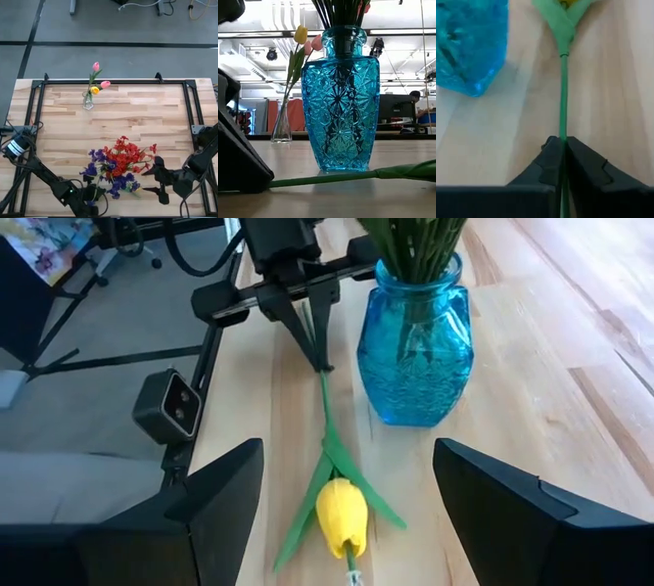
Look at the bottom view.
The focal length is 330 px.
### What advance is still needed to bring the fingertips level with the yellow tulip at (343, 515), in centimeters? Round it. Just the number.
6

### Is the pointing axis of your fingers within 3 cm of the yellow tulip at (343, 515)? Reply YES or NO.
NO

